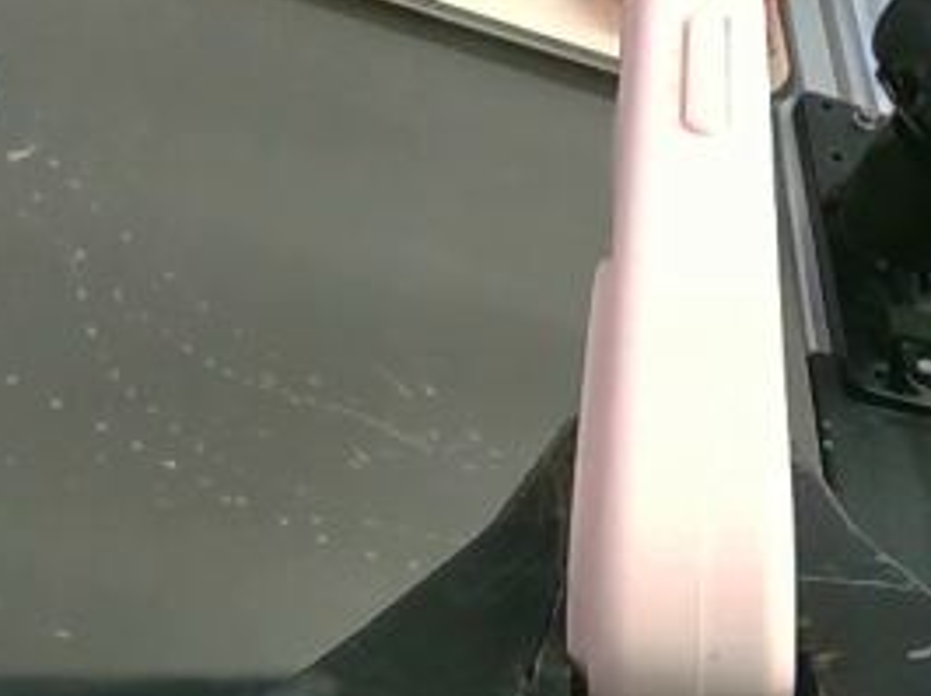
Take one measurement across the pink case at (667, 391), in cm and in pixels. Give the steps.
True size ≈ 1.2 cm
Opposite edges: (585, 394), (781, 388)
Apparent size = √((781 − 585)² + (394 − 388)²) = 196 px
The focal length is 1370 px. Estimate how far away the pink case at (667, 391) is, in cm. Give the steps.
Depth = focal length × true size ÷ apparent size = 1370 × 1.2 ÷ 196 = 8.4 cm
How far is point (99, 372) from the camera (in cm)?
42.8
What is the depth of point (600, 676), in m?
0.078
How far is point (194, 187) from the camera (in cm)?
49.7
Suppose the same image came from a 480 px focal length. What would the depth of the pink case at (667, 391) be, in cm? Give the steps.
Depth = focal length × true size ÷ apparent size = 480 × 1.2 ÷ 196 = 2.9 cm
